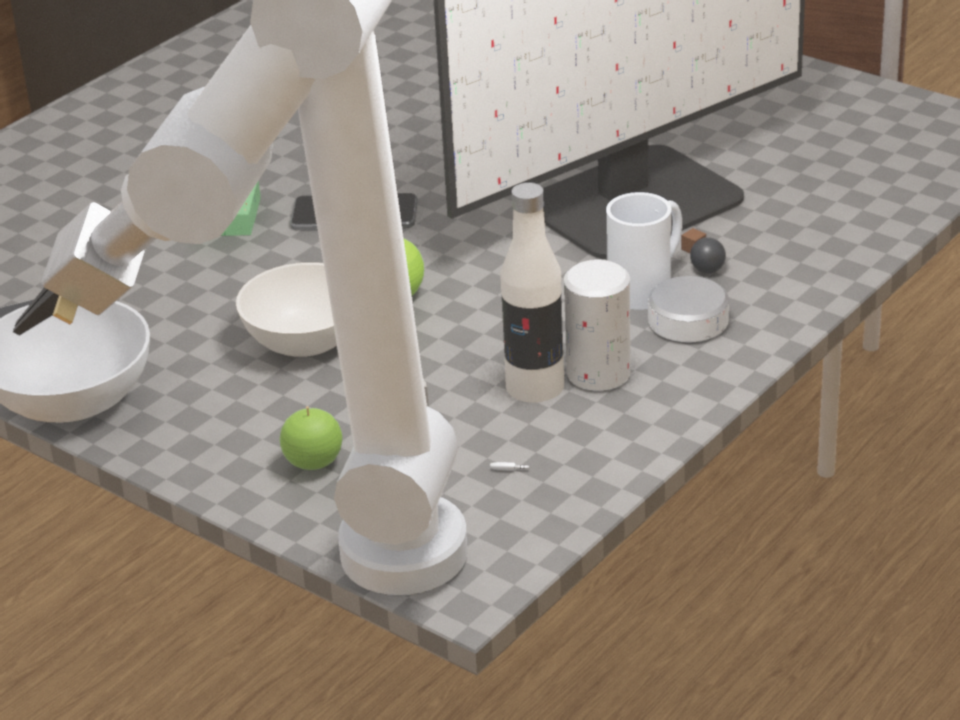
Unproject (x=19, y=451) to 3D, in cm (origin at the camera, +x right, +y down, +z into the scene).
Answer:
(-78.8, 15.7, 370.6)

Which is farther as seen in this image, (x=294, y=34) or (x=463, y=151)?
(x=463, y=151)

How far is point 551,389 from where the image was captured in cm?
220.0

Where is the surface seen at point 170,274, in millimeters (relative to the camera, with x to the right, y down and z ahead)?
(-349, -96, 2440)

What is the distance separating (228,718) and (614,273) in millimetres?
1250

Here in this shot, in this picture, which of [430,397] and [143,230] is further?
[430,397]

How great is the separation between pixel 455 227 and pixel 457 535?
0.605 metres

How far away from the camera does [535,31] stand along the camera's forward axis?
230.5 centimetres

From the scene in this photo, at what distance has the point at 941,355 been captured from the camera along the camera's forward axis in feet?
12.511

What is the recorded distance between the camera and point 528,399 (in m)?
2.202

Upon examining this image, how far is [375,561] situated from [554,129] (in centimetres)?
64.0

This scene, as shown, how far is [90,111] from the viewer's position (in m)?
2.775

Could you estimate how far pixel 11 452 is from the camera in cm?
370.5

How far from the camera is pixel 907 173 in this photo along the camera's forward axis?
2.548 metres

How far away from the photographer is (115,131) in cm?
272.7

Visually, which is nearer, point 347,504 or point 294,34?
point 294,34

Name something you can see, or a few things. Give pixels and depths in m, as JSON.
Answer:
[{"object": "bottle", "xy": [531, 304], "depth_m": 2.136}, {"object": "monitor", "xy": [599, 98], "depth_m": 2.406}]

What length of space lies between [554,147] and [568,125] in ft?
0.094
